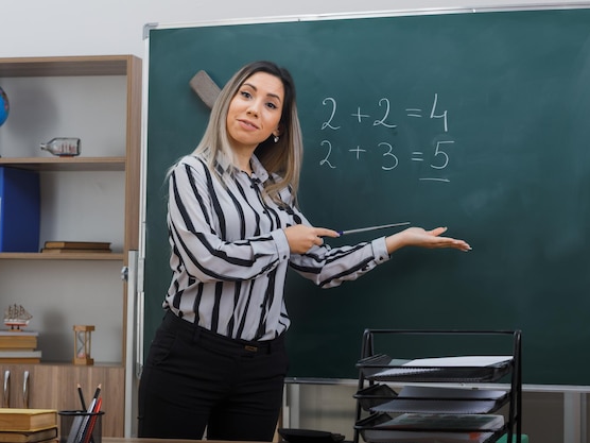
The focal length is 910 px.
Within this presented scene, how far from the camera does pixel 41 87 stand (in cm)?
370

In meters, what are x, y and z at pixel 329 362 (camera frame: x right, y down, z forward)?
(0.11, 0.44, 2.83)

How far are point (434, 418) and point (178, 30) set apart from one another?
69.2 inches

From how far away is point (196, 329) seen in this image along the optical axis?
239 centimetres

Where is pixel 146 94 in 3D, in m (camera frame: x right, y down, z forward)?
(-0.49, -0.42, 2.99)

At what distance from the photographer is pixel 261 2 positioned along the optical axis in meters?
3.54

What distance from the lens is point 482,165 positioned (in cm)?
277

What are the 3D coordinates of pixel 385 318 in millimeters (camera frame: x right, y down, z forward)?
(278, 296, 2792)

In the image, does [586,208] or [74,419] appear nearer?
[74,419]

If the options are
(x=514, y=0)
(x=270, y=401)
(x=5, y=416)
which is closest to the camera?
(x=5, y=416)

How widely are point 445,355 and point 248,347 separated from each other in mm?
674

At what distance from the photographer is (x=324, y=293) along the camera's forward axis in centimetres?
284

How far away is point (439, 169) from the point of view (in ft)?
9.17

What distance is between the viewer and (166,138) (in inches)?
117

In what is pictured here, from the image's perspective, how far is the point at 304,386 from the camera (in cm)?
354

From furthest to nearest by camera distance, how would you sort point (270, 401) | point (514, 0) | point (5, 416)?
point (514, 0), point (270, 401), point (5, 416)

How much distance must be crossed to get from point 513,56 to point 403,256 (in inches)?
27.2

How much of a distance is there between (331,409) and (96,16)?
71.9 inches

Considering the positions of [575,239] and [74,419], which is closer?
[74,419]

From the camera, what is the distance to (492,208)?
2.76 meters

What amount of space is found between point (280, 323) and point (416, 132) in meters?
0.75

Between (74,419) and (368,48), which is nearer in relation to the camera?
(74,419)

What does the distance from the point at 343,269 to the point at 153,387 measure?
653 millimetres
